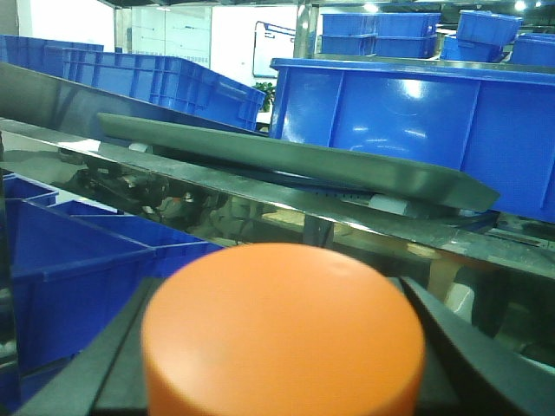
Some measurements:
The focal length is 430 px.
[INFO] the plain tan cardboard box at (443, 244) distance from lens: Can't see any plain tan cardboard box
